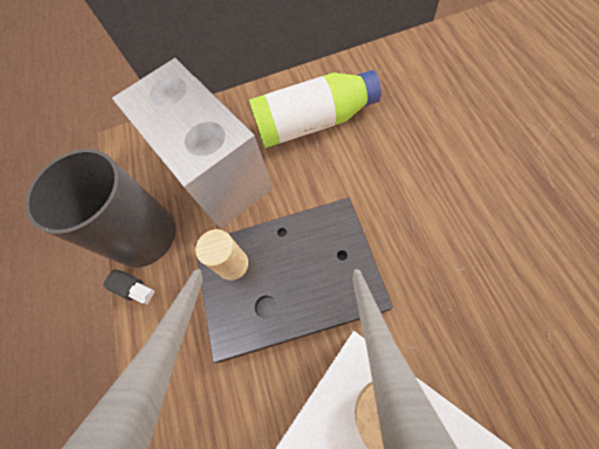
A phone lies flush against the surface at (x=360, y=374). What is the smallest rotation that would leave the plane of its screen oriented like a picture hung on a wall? roughly 90 deg
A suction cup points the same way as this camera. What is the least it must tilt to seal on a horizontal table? roughly 24 deg
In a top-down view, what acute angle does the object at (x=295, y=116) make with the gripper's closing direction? roughly 18 deg
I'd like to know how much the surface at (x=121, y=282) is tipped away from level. roughly 1 deg
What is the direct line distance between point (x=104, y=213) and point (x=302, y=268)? roughly 0.140 meters
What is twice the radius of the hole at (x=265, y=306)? roughly 0.017 meters
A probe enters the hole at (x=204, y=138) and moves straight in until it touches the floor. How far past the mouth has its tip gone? roughly 0.018 meters
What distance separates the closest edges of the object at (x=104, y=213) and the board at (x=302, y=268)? roughly 0.028 meters
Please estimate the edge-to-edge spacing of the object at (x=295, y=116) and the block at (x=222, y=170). roughly 0.018 meters
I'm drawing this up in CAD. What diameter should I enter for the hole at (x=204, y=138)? roughly 0.030 meters
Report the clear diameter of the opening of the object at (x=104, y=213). roughly 0.059 meters
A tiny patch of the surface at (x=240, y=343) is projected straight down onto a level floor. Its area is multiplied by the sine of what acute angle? roughly 90 deg
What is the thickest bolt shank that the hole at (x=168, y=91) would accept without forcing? roughly 0.030 meters
